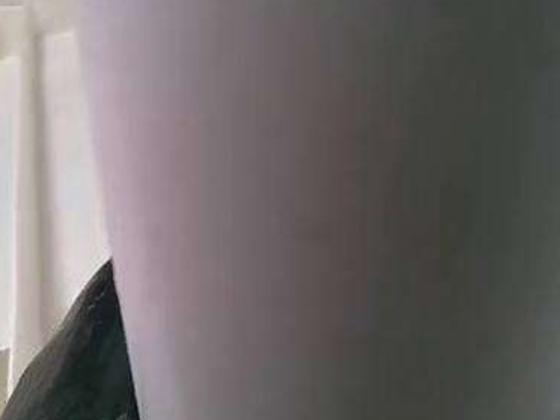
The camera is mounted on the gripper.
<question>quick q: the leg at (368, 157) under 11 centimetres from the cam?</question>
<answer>yes</answer>
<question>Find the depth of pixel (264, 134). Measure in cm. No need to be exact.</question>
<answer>approximately 5 centimetres</answer>
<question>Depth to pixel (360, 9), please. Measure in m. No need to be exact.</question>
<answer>approximately 0.04 metres</answer>
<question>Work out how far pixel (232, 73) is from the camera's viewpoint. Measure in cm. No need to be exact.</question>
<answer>approximately 5 centimetres</answer>
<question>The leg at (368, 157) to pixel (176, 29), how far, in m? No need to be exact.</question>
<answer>approximately 0.02 metres</answer>
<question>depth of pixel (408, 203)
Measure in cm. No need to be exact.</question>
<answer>approximately 5 centimetres</answer>
